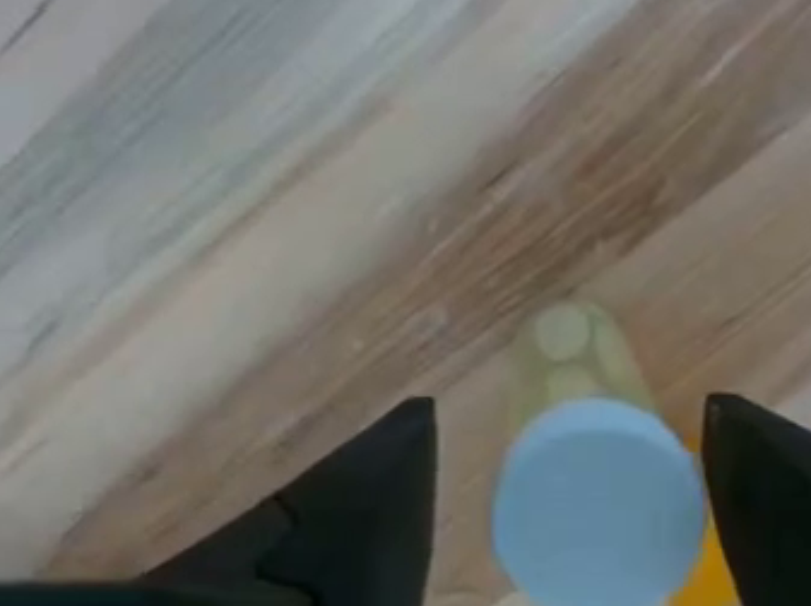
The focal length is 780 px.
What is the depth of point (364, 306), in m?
0.15
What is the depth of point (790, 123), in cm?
13.7
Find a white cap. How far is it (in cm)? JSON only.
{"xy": [600, 491], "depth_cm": 9.2}
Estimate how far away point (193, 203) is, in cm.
14.3
